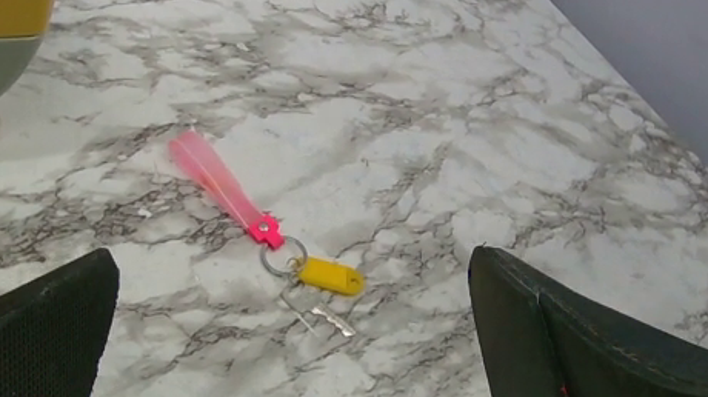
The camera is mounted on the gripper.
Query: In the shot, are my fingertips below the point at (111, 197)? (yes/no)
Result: Yes
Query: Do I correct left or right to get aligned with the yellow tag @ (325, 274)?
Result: Right
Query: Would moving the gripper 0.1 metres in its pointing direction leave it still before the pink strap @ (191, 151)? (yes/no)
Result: Yes
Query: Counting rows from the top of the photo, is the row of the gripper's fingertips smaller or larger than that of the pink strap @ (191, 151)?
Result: Larger
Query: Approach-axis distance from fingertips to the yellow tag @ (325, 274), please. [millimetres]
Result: About 129 millimetres
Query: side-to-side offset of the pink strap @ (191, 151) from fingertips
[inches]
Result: Left 3.3 inches
